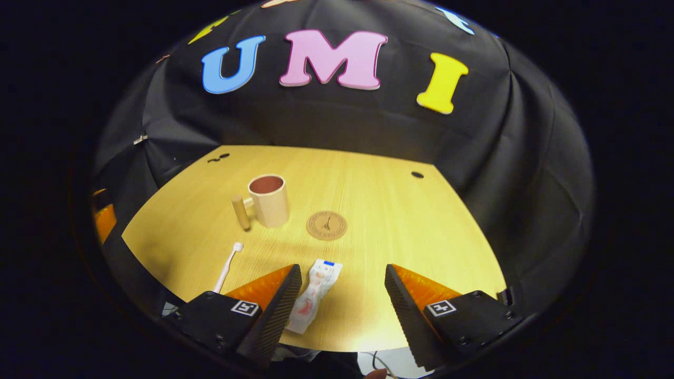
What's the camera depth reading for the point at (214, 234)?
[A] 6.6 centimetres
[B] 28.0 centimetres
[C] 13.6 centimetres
[B]
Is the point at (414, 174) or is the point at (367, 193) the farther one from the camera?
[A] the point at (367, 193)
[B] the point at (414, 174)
[B]
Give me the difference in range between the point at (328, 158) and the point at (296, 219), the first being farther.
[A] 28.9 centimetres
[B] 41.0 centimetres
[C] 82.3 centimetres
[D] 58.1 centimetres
[A]
